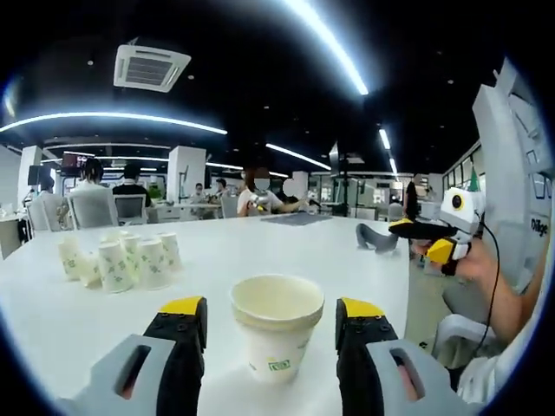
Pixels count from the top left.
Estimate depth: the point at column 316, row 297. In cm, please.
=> 13.3 cm
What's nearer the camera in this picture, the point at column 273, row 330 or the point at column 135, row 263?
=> the point at column 273, row 330
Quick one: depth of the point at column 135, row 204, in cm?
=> 165.2 cm
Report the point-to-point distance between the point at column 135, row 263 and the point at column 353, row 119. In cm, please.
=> 396.6 cm
